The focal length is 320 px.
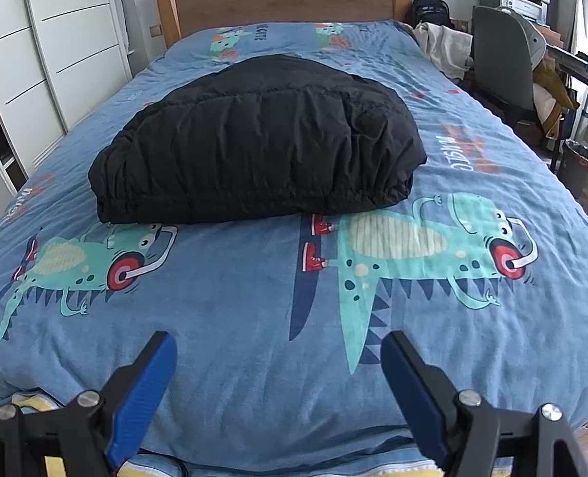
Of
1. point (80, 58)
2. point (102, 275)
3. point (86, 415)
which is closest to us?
point (86, 415)

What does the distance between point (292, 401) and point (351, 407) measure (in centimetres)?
6.1

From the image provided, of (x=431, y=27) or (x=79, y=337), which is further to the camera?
(x=431, y=27)

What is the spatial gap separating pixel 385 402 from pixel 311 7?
2.019m

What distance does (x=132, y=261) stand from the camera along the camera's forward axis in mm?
430

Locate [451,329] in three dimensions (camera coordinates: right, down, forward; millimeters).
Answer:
(186, 105, 328)

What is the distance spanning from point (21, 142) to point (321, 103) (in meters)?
1.350

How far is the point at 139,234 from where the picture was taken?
1.546 ft

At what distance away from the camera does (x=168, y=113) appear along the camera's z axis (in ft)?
1.417

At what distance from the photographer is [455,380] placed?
0.940 feet

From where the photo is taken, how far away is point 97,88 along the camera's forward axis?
4.614 ft

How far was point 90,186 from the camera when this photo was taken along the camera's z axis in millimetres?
603

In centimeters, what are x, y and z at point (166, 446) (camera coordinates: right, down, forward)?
(-14.7, 24.3, 28.7)

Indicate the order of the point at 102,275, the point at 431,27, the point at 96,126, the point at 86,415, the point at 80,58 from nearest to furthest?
the point at 86,415 → the point at 102,275 → the point at 96,126 → the point at 80,58 → the point at 431,27

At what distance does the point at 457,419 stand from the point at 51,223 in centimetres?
73.1

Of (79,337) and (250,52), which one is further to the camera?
(250,52)

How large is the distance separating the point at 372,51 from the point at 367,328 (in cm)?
142.8

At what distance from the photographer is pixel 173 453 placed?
0.285 metres

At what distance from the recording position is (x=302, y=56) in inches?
49.61

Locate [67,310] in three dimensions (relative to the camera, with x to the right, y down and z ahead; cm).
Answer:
(-33.7, 10.5, 37.2)

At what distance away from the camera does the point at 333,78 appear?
19.60 inches

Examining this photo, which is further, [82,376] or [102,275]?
[102,275]

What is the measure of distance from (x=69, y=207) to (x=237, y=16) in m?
1.699
